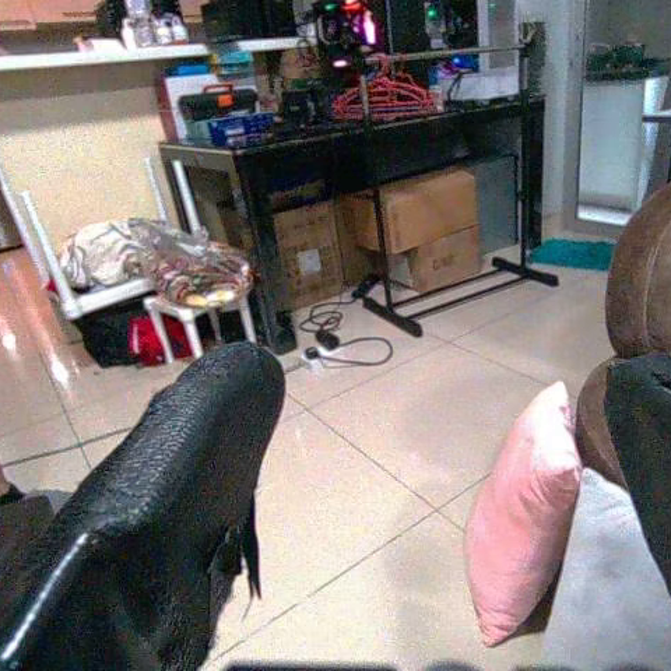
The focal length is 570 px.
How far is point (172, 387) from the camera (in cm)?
8.7
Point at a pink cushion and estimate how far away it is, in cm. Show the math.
Location: (517, 527)
Endpoints: (486, 643), (560, 382)
Apparent size = √((560 − 486)² + (643 − 382)²) = 271 px
True size ≈ 46.1 cm
Distance from the camera = focal length × true size ÷ apparent size = 570 × 46.1 ÷ 271 = 97.0 cm
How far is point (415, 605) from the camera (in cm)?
104.9
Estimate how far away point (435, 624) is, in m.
1.013
